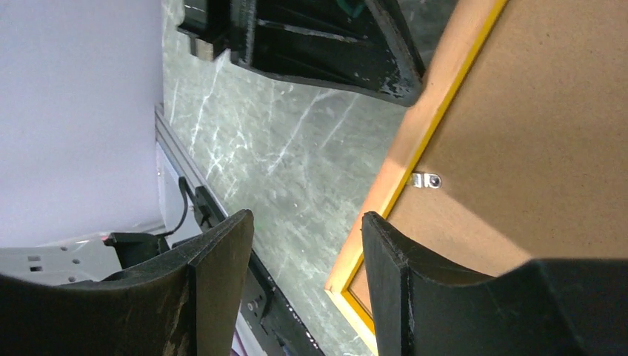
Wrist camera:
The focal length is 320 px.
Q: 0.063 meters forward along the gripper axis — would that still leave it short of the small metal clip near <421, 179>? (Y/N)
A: N.
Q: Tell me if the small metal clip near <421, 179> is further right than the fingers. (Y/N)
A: Y.
